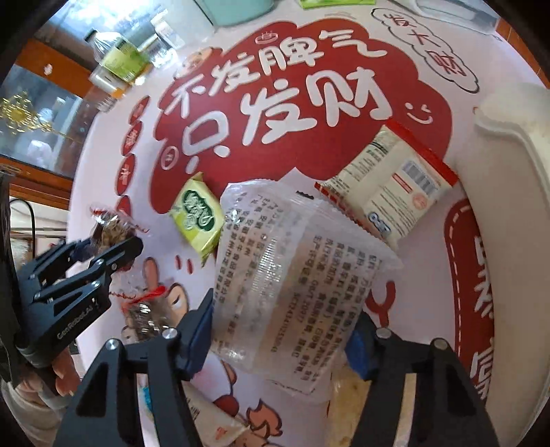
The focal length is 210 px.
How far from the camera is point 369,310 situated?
12.4cm

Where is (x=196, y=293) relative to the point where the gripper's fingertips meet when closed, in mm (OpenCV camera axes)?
(-69, 12, 37)

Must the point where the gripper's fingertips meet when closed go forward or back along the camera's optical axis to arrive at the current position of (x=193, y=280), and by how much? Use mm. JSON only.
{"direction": "forward", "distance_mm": 40}

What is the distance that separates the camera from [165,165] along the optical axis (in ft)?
0.656

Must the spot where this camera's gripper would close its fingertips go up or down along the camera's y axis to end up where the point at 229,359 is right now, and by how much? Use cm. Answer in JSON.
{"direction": "down", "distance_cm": 2.6}

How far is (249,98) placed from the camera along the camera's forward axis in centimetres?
17.7

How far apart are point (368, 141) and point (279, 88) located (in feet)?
0.338

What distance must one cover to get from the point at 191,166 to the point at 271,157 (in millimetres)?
83

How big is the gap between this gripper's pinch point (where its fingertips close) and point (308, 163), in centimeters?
9.7

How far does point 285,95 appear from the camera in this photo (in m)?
0.165

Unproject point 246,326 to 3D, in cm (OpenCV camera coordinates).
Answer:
(-1.3, 4.0, 8.7)

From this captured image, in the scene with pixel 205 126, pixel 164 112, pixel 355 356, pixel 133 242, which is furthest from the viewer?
pixel 164 112

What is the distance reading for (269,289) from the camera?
85mm

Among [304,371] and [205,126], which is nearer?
[304,371]

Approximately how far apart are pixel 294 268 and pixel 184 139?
7.73 inches

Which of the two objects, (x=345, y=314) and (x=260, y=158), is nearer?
(x=345, y=314)

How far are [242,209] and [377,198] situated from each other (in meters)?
0.082

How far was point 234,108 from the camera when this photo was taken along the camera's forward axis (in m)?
0.181

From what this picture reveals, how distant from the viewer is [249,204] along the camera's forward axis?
0.321ft

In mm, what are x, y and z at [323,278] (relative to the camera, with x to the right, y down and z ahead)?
(19, 17, 81)

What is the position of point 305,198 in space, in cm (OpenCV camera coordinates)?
(1.5, -1.9, 10.6)

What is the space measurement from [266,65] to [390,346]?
268 mm

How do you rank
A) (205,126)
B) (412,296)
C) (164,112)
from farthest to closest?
1. (164,112)
2. (205,126)
3. (412,296)

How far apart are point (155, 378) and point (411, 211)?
0.153 metres

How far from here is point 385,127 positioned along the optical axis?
0.125 meters

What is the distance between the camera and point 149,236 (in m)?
0.194

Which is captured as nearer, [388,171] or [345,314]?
[345,314]
